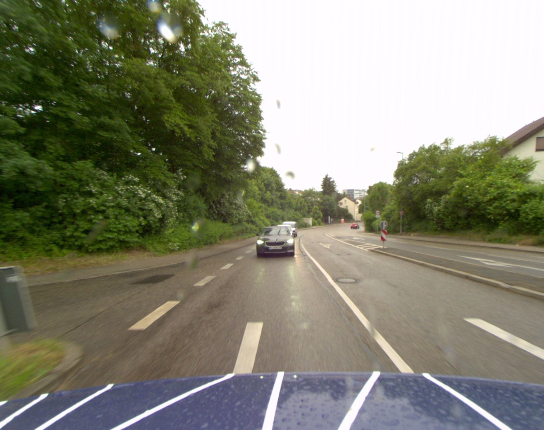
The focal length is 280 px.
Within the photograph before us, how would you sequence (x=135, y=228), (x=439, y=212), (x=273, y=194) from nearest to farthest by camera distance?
(x=135, y=228) → (x=439, y=212) → (x=273, y=194)

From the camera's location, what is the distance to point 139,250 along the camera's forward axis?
14.0 metres

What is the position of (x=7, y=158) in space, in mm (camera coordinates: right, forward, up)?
(-8297, 9303, 1745)

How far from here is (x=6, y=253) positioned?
978cm

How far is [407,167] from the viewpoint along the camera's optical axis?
31015mm

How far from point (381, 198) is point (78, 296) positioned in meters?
59.4

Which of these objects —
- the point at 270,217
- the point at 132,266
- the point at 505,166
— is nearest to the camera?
the point at 132,266

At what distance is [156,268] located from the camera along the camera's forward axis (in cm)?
1169

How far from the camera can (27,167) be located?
875 cm

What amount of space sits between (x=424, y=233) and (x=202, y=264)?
25.1 m

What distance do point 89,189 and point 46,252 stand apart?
277 cm

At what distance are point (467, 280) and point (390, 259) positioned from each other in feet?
16.0

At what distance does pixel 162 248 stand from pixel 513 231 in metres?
21.7

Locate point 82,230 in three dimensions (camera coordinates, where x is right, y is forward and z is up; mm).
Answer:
(-7391, 11270, -635)

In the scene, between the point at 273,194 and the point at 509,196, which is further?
the point at 273,194

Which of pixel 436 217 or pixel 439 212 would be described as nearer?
pixel 439 212

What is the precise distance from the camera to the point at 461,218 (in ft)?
77.3

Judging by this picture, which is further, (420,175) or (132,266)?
(420,175)

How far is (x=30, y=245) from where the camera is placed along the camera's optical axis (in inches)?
406

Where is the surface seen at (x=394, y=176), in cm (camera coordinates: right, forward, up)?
(1465, 3365, 454)

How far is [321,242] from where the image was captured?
24101 millimetres

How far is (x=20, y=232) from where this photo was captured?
1010cm

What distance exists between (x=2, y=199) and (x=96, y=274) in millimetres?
4918
